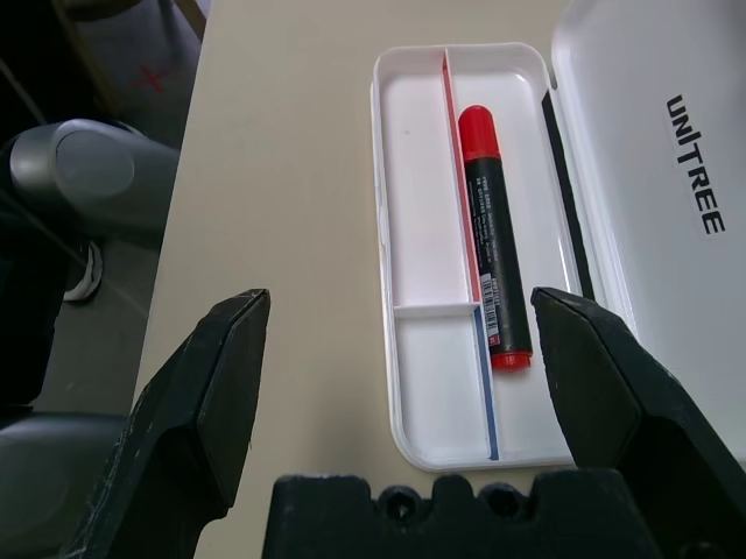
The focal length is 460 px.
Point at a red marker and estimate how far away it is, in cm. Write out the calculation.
Location: (492, 236)
Edge pixels: (474, 241), (513, 235)
Size in pixels = √((513 - 474)² + (241 - 235)²) = 39 px
Physical size ≈ 1.7 cm
Depth = focal length · physical size / size in pixels = 460 · 1.7 / 39 = 20.1 cm
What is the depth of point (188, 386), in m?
0.079
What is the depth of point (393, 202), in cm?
21.3
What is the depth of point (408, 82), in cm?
23.7
